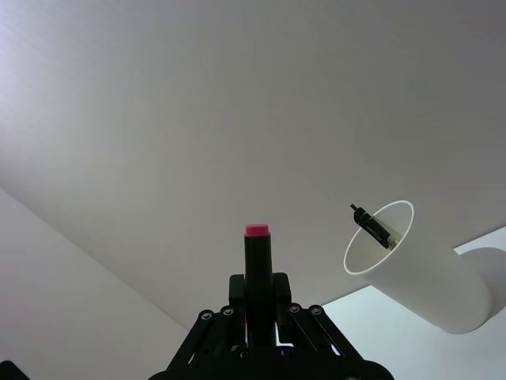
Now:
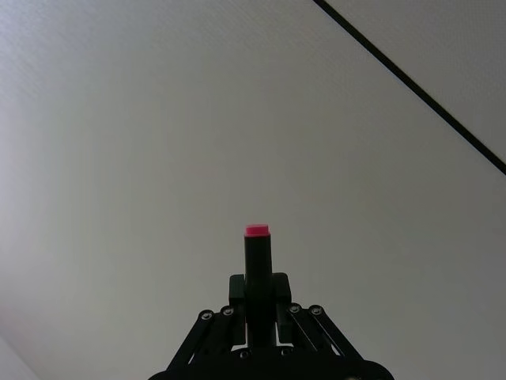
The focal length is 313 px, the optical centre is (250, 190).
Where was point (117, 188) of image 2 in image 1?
[160, 64]
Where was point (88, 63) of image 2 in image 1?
out of view
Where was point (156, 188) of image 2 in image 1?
[197, 52]
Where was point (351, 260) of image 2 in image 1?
[375, 78]
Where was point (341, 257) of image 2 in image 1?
[367, 77]
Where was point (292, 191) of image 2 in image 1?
[320, 22]
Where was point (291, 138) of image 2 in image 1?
out of view
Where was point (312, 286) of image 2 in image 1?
[343, 114]
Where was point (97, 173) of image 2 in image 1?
[140, 53]
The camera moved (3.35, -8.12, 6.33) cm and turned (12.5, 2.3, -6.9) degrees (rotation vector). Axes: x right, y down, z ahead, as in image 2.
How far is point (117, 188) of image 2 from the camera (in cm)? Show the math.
In image 1: (160, 64)
Lens distortion: small
With the camera's turn undone = (160, 64) rotated by (-12.5, -2.3, 6.9) degrees = (163, 127)
Disparity in y = 127 - 188 = -61 px
Pixels from centre = 127 - 190 = -63 px
Depth = (focal length × move down - pixels from centre × move ahead) / disparity = (313 × (-8.12) - (-63) × 6.33) / (-61) = (-2541.56 - (-398.79)) / (-61) = -2142.77 / (-61) = 35.1 cm
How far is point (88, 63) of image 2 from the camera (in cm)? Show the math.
In image 1: out of view, so can't triangulate
Estimated depth ≈ 28.6 cm
